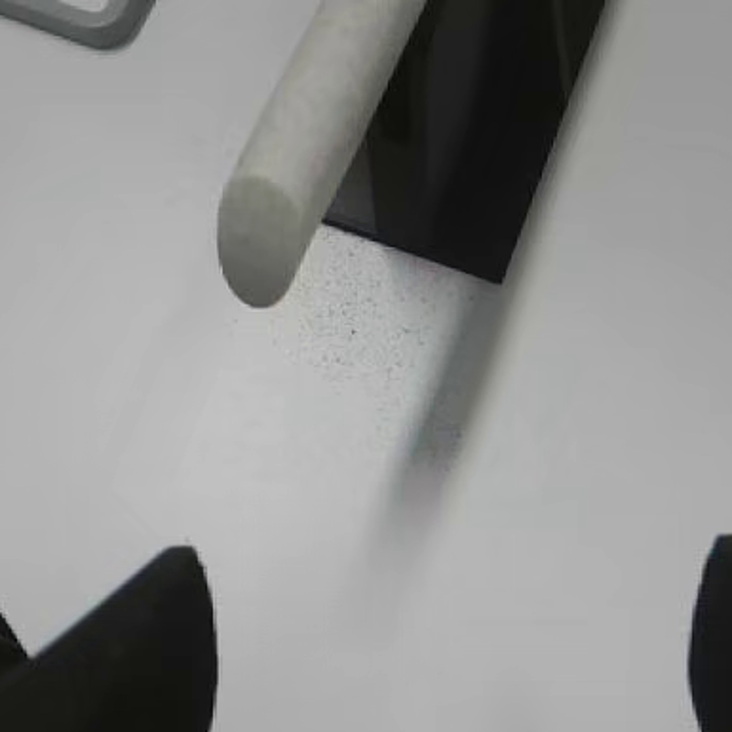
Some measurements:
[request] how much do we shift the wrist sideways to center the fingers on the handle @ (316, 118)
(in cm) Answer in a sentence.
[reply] To be in line with the handle @ (316, 118), the fingertips should slide 3 cm to the left.
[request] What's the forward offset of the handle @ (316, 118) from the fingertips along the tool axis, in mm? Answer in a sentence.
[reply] The remaining forward travel before the fingers are even with the handle @ (316, 118) is 100 mm.
